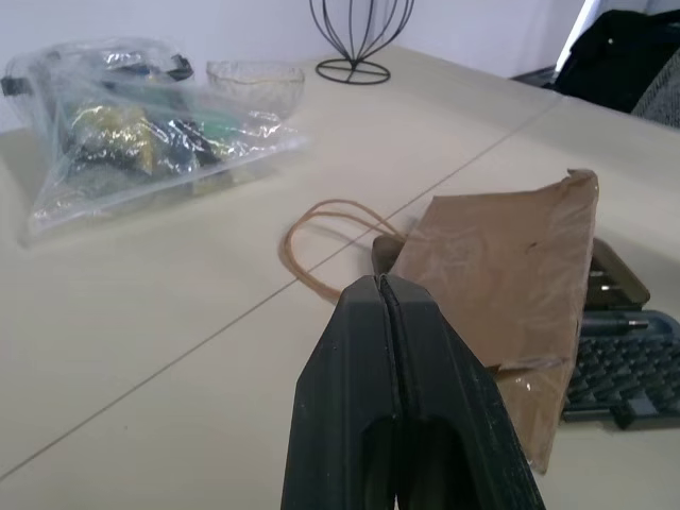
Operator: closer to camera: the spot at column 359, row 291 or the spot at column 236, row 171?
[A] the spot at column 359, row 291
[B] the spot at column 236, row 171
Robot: A
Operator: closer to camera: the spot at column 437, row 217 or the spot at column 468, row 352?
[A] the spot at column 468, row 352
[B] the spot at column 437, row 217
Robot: A
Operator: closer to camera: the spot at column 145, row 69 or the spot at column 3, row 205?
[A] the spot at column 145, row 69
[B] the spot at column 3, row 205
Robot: B
